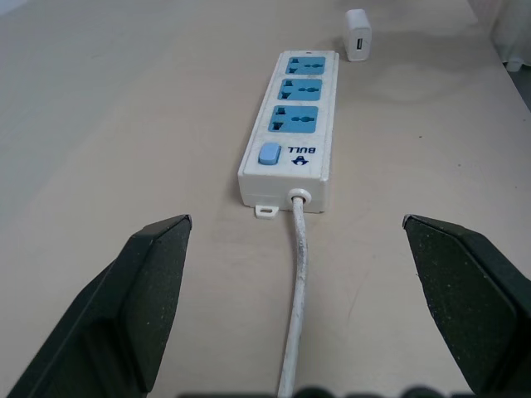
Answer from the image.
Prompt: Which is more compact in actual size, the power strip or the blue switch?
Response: the blue switch

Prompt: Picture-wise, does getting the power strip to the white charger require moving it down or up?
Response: up

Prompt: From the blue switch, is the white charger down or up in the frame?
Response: up

